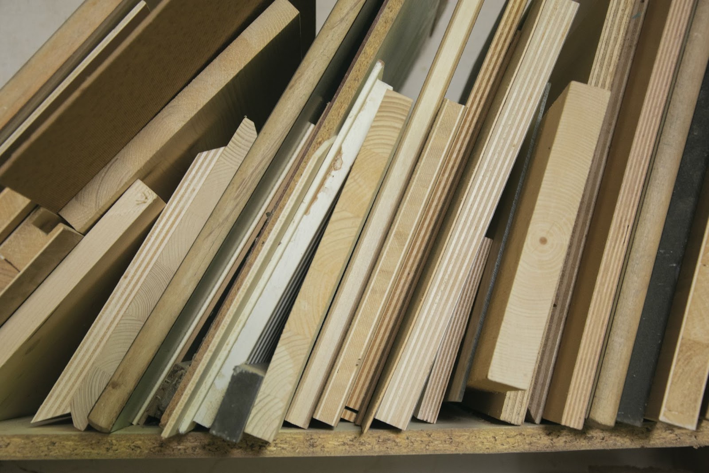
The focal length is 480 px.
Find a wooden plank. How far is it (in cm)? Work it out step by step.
Pixel: (342, 250)
Opposite edges: (294, 423), (390, 91)
Apparent size = sqrt((390 - 294)**2 + (423 - 91)**2) = 346 px
Actual size ~ 24.0 cm
Depth = focal length * actual size / apparent size = 480 * 24.0 / 346 = 33.3 cm
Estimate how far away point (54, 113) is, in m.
0.29
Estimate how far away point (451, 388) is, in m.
0.38
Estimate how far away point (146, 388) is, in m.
0.35
